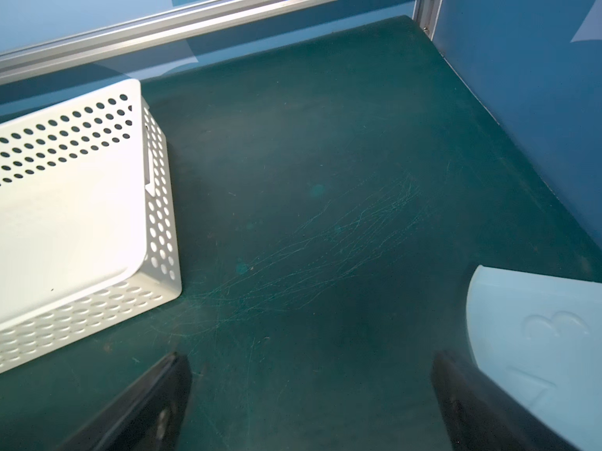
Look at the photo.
Q: how much further forward from the gripper tips to the pale blue dustpan at pixel (572, 357)
Report lengths in millimeters.
A: 85 millimeters
Q: What lateral offset do the fingertips have to make up to be aligned with the pale blue dustpan at pixel (572, 357) in millimeters?
A: Right 215 millimeters
